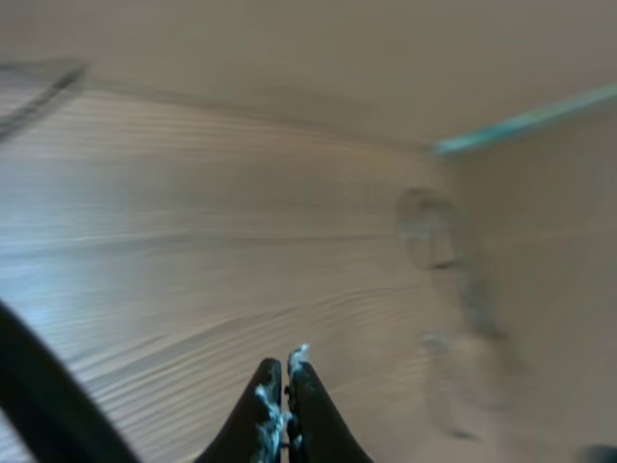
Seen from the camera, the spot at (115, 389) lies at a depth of 36.6 cm.
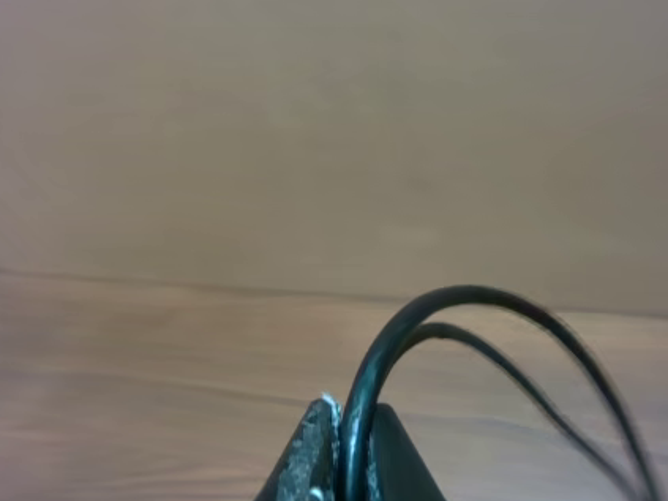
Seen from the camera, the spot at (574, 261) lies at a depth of 55.3 cm.
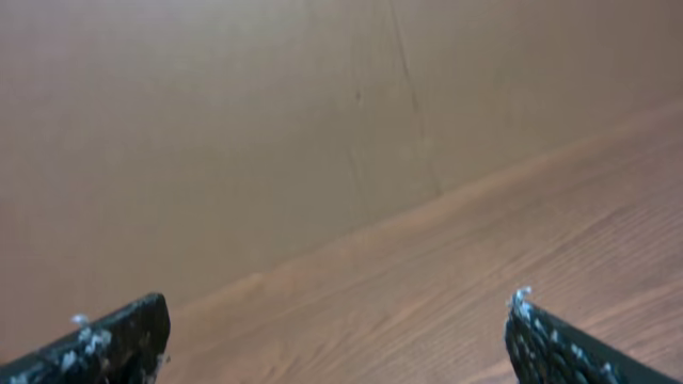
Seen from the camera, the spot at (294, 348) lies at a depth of 41.6 cm.
